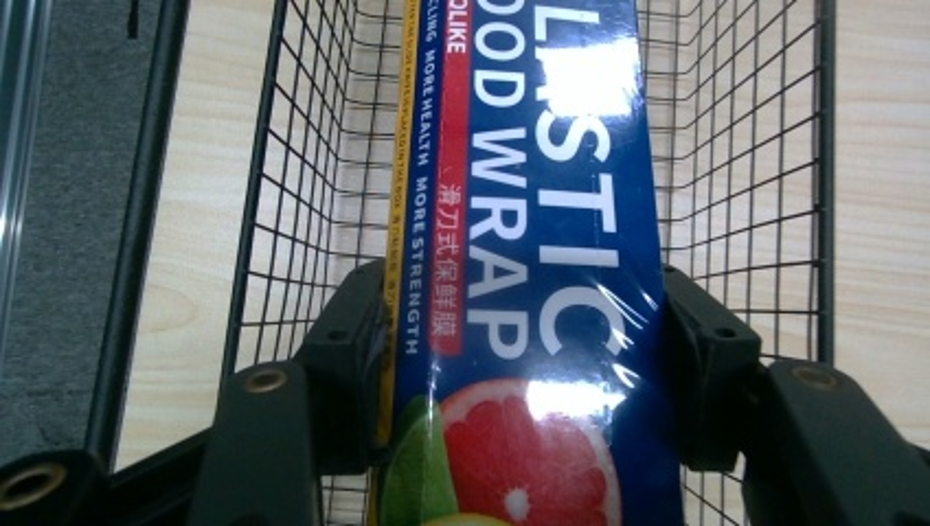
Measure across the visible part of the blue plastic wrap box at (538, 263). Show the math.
True size ≈ 4.5 cm
Opposite edges: (402, 263), (659, 263)
Size in the image = 659 - 402 = 257 px
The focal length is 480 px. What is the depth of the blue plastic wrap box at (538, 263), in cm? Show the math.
Distance from the camera = focal length × true size / size in the image = 480 × 4.5 / 257 = 8.4 cm
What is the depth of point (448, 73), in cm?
9.3
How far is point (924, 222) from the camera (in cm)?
20.3
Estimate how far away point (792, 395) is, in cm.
6.4
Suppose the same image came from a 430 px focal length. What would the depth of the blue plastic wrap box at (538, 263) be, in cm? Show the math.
Distance from the camera = focal length × true size / size in the image = 430 × 4.5 / 257 = 7.5 cm
